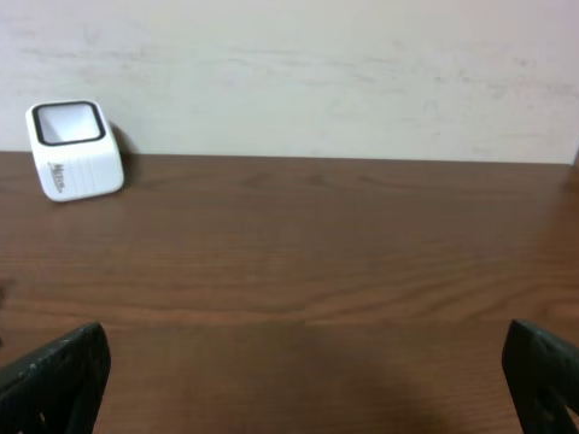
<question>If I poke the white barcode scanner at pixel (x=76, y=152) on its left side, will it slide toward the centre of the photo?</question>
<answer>Yes.</answer>
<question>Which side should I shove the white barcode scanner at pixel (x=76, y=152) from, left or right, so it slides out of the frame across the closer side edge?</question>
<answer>Right.</answer>
